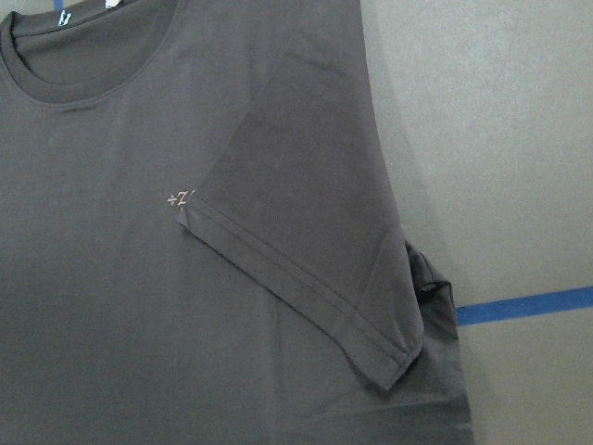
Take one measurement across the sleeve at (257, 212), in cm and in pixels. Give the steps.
True size ~ 14.0 cm
Endpoints: (185, 227), (390, 186)
Size in the image = sqrt((390 - 185)**2 + (227 - 186)**2) = 209 px
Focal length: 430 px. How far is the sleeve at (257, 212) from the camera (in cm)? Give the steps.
Distance from the camera = focal length * true size / size in the image = 430 * 14.0 / 209 = 28.8 cm
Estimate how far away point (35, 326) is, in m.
0.32
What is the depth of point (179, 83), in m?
0.32
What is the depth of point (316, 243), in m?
0.26
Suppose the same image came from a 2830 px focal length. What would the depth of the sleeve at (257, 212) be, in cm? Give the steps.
Distance from the camera = focal length * true size / size in the image = 2830 * 14.0 / 209 = 189.6 cm
